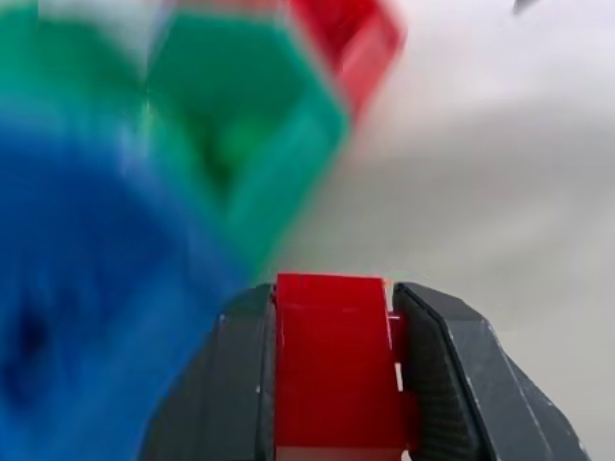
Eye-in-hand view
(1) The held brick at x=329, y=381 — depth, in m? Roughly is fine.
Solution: 0.08 meters.
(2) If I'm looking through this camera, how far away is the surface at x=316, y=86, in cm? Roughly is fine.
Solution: 25 centimeters.
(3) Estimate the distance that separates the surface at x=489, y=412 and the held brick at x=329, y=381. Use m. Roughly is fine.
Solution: 0.03 meters.
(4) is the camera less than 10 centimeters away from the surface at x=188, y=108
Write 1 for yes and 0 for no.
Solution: 0
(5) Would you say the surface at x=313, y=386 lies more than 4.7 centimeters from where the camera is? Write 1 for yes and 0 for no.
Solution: 1
